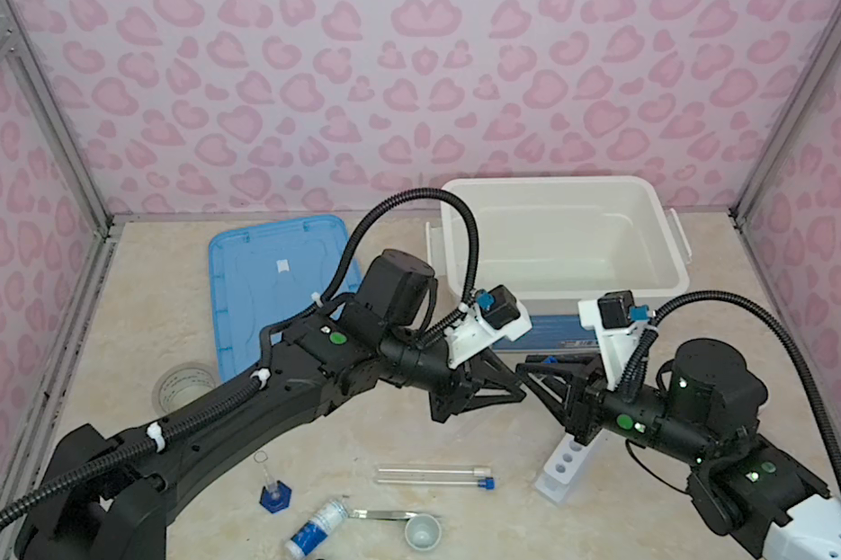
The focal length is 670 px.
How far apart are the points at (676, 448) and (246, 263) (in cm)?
75.8
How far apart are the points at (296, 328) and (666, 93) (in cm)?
78.4
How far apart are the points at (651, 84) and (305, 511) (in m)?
0.829
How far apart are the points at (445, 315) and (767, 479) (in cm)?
30.6
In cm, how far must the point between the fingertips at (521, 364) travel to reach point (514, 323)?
9.0
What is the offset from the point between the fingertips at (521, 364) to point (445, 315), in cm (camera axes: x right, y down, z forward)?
-9.0, -5.9, -8.4
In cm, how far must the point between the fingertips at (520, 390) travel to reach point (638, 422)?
13.6
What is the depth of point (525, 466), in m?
0.921
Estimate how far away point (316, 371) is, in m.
0.570
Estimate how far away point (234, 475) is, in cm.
91.8
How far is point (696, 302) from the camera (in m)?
0.644
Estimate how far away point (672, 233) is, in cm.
97.0
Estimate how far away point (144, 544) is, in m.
0.440
